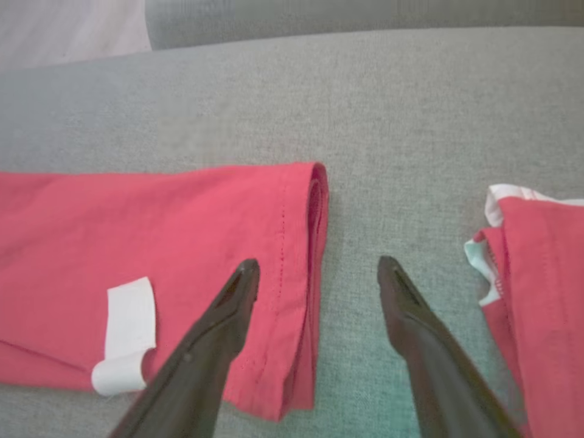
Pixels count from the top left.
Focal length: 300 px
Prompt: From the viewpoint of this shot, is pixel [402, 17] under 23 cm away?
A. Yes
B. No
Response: B.

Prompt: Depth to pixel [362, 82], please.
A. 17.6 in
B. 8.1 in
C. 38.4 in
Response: B.

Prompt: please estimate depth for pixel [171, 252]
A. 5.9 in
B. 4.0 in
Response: A.

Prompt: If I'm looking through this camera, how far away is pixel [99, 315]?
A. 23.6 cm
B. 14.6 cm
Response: B.

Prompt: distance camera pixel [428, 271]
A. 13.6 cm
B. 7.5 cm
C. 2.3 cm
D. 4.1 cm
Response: A.

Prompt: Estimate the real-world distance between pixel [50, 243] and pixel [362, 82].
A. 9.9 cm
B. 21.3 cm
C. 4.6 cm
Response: B.

